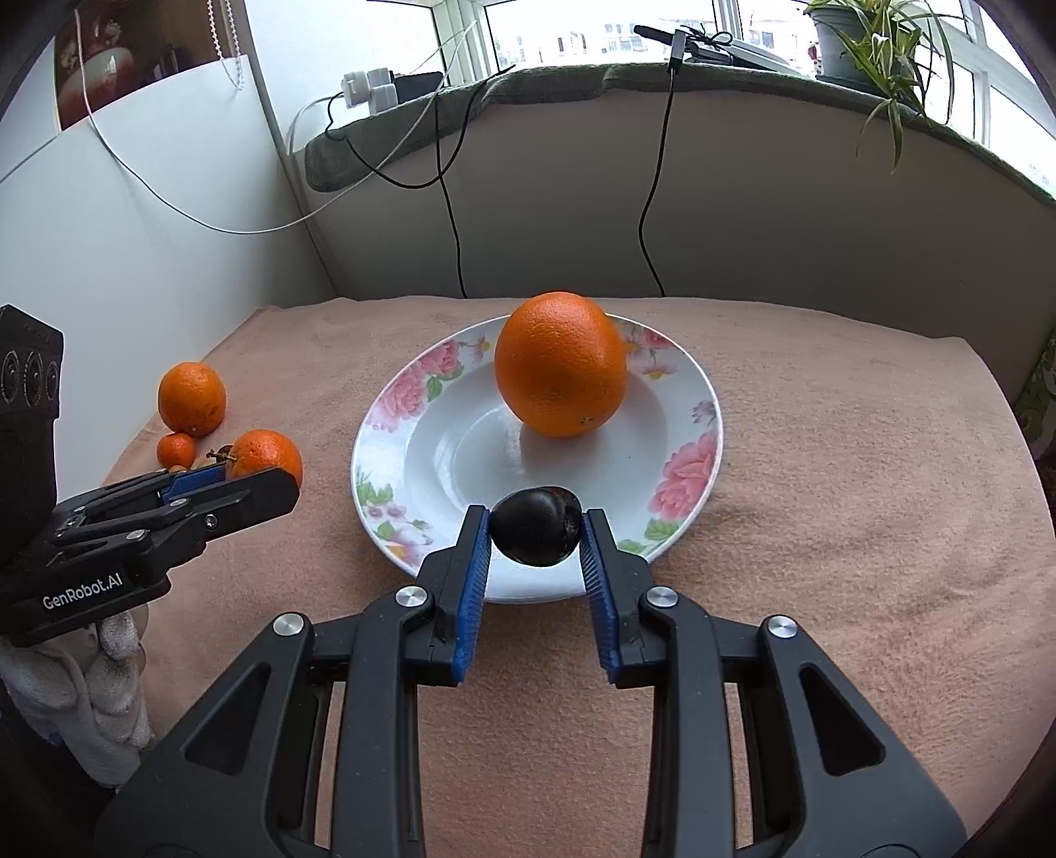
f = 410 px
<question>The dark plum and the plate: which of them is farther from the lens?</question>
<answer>The plate.</answer>
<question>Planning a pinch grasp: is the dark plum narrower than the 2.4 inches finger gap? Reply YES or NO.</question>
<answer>YES.</answer>
